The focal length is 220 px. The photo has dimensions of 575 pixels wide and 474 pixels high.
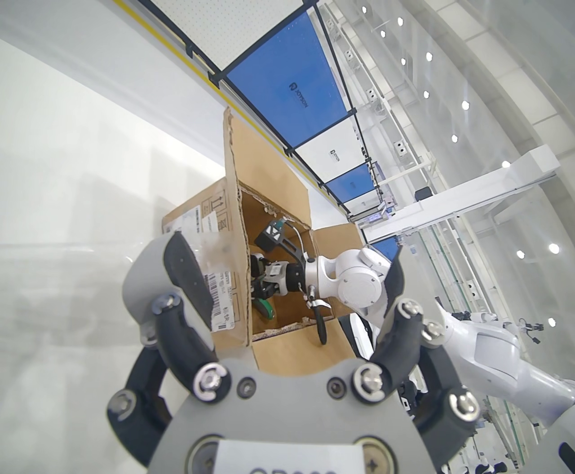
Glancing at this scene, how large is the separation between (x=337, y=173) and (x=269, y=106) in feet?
5.994

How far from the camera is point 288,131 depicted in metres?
2.887

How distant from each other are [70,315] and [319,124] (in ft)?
10.333

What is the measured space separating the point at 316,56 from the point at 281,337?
2652 millimetres

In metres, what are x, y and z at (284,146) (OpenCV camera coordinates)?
(-0.122, -1.337, 3.147)

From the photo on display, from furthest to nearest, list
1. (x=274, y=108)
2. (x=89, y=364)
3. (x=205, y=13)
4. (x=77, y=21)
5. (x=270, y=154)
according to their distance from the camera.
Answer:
1. (x=274, y=108)
2. (x=205, y=13)
3. (x=77, y=21)
4. (x=270, y=154)
5. (x=89, y=364)

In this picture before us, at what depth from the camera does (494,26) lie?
3411mm

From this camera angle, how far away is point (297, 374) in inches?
10.49

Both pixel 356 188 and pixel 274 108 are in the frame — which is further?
pixel 356 188

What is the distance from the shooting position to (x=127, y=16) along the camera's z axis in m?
1.326

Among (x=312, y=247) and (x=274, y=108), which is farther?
(x=274, y=108)

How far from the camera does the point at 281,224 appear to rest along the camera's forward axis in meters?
0.390

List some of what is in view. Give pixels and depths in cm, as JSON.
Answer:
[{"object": "box", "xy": [278, 197], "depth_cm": 44.3}, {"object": "green handle", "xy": [266, 309], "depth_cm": 45.4}]

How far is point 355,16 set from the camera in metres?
5.226

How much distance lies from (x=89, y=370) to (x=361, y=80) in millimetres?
6470

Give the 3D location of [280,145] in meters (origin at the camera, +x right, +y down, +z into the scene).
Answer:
(-0.178, -1.330, 3.083)

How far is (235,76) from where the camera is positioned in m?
2.107

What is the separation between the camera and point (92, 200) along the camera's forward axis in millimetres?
289
